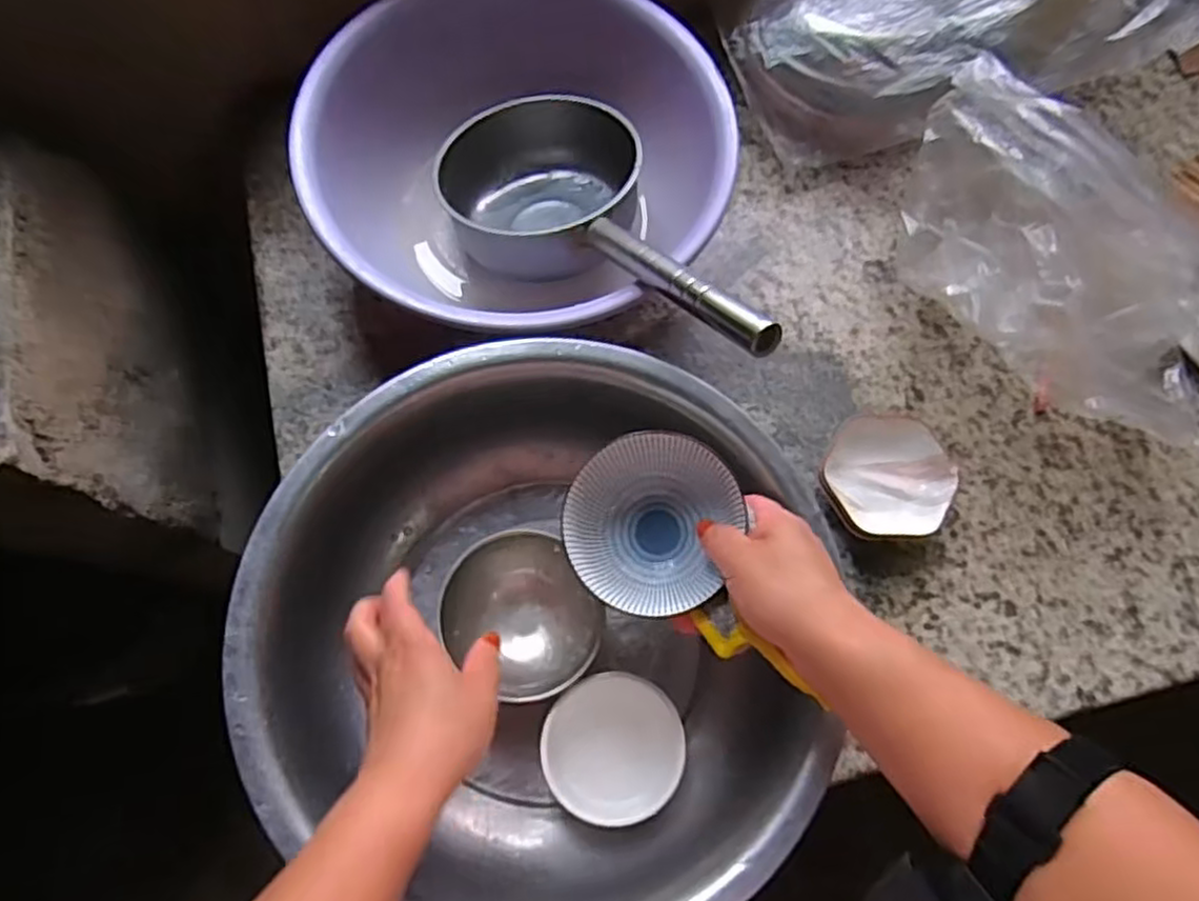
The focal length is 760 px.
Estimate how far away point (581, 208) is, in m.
0.525
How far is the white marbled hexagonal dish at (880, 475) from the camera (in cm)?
60.5
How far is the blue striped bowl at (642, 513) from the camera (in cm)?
48.4
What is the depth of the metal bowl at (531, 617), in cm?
54.2
